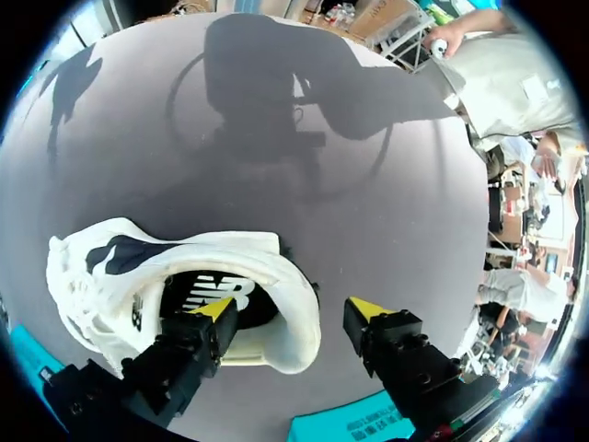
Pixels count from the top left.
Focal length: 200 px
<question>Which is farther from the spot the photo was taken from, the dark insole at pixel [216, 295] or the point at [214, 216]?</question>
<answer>the point at [214, 216]</answer>
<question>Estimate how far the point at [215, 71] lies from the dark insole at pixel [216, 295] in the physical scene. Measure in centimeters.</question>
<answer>roughly 23.2 cm</answer>
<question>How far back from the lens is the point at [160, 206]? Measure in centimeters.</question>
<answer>roughly 15.5 cm</answer>
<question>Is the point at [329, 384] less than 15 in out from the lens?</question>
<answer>yes</answer>
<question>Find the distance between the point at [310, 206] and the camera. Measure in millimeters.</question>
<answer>roughly 197 mm</answer>
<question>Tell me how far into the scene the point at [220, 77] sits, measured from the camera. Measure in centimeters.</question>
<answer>roughly 15.9 cm</answer>
